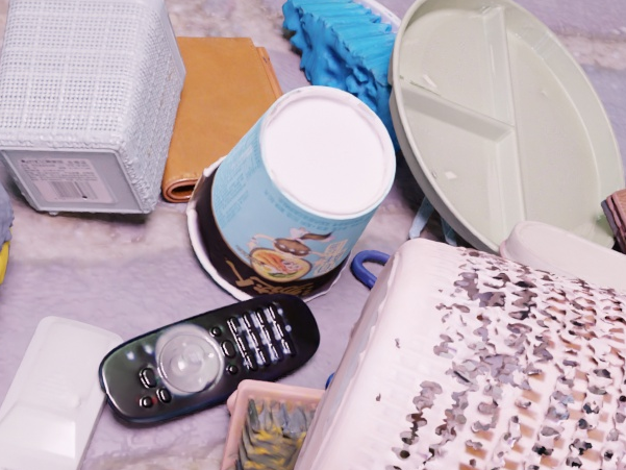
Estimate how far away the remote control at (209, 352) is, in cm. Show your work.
Edges: (104, 394), (316, 320)
True size parallel to the image plane ≈ 13.1 cm
Apparent size = √((316 - 104)² + (394 - 320)²) = 225 px
Focal length ≈ 960 px
Distance from the camera = focal length · true size / apparent size = 960 · 13.1 / 225 = 55.9 cm
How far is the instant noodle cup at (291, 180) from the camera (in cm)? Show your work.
Edges: (349, 93), (230, 294)
True size parallel to the image plane ≈ 13.9 cm
Apparent size = √((349 - 230)² + (294 - 93)²) = 234 px
Distance from the camera = focal length · true size / apparent size = 960 · 13.9 / 234 = 57.0 cm
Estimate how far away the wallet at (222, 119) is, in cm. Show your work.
Edges: (204, 37), (186, 201)
True size parallel to the image plane ≈ 11.4 cm
Apparent size = √((204 - 186)² + (201 - 37)²) = 165 px
Distance from the camera = focal length · true size / apparent size = 960 · 11.4 / 165 = 66.3 cm
